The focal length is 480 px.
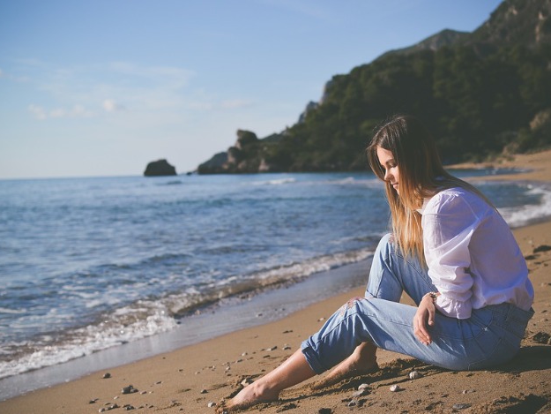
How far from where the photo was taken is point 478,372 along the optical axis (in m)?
2.57

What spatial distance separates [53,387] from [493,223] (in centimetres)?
409

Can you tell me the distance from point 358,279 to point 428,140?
5.65 meters

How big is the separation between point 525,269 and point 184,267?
311 inches

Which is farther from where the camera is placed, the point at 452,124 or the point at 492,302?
the point at 452,124

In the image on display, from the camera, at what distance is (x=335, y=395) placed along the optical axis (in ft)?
9.21

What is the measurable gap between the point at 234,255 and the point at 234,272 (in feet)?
5.50

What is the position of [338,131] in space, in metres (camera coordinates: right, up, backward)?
(10.27, 12.28, -77.85)

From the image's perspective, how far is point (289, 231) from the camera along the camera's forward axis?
1424 centimetres

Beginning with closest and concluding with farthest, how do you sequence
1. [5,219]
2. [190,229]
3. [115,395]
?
[115,395] < [190,229] < [5,219]

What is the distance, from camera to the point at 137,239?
14090mm

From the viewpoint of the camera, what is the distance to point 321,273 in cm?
873

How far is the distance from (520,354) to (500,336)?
1.64 ft

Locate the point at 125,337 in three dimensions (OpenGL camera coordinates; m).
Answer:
(-1.83, -1.59, -5.82)

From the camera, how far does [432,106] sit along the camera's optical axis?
7635cm

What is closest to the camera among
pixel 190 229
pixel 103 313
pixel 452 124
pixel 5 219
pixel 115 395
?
pixel 115 395

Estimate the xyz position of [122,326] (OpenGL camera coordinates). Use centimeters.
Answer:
(-199, -155, -620)

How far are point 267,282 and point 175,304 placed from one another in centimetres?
175

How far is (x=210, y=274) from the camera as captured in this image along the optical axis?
8.85 meters

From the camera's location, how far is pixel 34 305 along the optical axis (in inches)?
283

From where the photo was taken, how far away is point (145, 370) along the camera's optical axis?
4565 millimetres

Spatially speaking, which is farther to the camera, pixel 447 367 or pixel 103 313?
pixel 103 313

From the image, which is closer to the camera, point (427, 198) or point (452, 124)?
point (427, 198)
